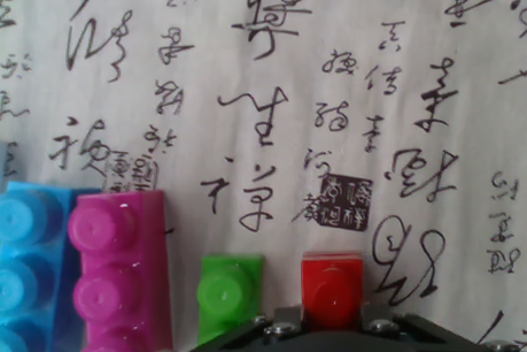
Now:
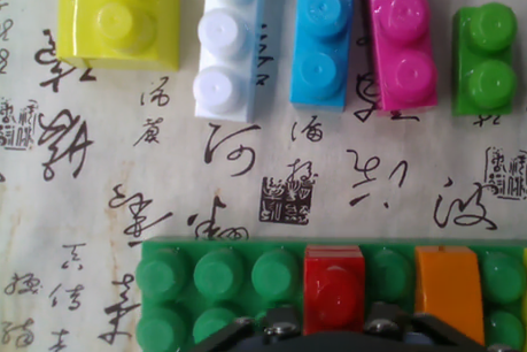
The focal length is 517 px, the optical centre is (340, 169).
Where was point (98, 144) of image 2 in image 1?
out of view
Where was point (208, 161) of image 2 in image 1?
out of view
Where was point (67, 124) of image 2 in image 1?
out of view
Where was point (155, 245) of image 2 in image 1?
out of view
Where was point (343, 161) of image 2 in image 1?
out of view
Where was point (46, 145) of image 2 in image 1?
out of view
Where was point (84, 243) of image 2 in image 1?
out of view
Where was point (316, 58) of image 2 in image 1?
out of view
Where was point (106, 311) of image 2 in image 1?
out of view
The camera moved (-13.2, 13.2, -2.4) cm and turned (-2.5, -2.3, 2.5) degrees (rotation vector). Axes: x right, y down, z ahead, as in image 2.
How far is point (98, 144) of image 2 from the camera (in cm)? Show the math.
Match in image 1: out of view, so can't triangulate
Estimated depth: about 31.9 cm
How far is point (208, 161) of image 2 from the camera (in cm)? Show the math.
Match in image 1: out of view, so can't triangulate
Estimated depth: about 32.0 cm
